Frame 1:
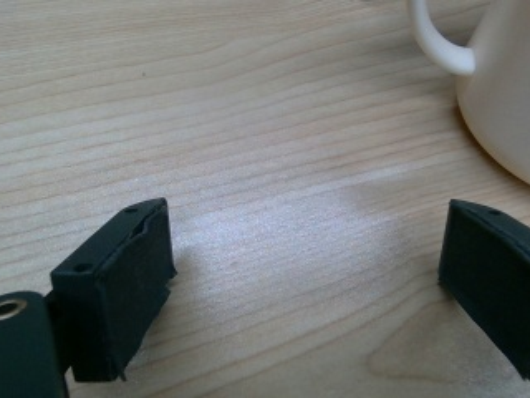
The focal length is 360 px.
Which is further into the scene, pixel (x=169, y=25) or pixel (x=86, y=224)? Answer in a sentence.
Seen from the camera, of pixel (x=169, y=25) and pixel (x=86, y=224) the further one is pixel (x=169, y=25).
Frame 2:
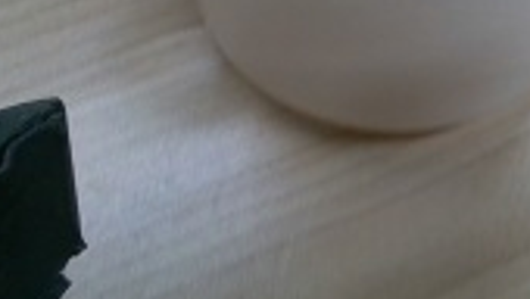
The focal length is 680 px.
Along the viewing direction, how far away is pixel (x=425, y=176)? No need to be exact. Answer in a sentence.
The depth of pixel (x=425, y=176) is 133 mm.
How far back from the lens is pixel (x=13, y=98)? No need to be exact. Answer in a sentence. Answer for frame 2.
The distance between the lens and pixel (x=13, y=98) is 148 mm.
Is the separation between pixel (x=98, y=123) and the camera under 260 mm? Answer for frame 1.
yes
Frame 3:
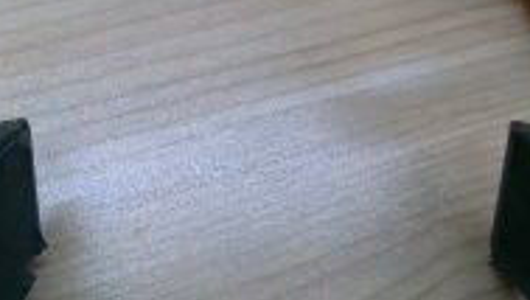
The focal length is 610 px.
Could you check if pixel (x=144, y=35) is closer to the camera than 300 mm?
yes
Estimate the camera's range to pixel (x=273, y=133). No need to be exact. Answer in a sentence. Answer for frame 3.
The distance from the camera to pixel (x=273, y=133) is 114 mm.
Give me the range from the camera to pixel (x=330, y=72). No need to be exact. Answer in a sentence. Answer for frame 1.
Pixel (x=330, y=72) has a depth from the camera of 142 mm.
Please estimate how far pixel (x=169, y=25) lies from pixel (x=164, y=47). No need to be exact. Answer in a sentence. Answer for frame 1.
The estimated distance from pixel (x=164, y=47) to pixel (x=169, y=25) is 14 mm.
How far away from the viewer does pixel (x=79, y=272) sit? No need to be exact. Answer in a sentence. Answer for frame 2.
From the look of it, pixel (x=79, y=272) is 132 mm from the camera.
